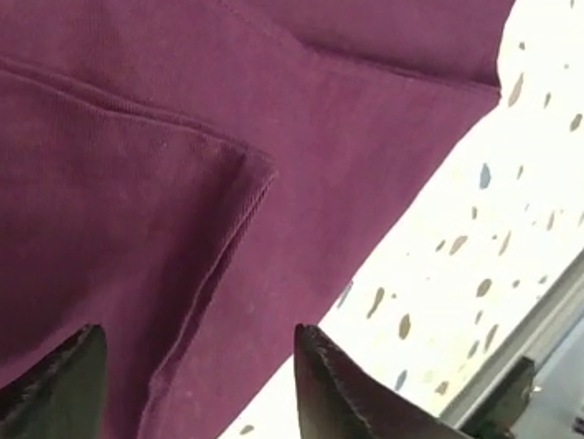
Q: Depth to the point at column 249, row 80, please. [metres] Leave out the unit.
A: 0.192
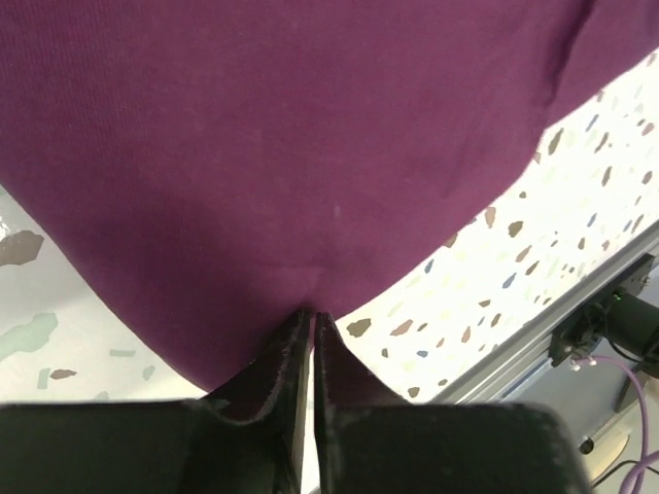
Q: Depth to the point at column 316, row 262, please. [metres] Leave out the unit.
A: 0.141
